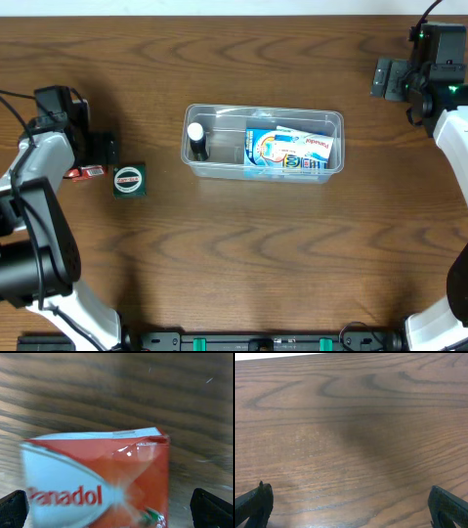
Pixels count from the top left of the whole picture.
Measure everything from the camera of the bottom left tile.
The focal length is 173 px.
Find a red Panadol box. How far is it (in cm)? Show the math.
Position in the image: (104, 485)
Opposite edges: (25, 480), (168, 480)
Size in pixels = 168 - 25 = 143 px
Physical size ~ 6.6 cm
Distance from the camera = focal length * physical size / size in pixels = 173 * 6.6 / 143 = 8.0 cm
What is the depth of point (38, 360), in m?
0.111
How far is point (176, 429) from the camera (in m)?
0.105
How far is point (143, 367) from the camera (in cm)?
10.4
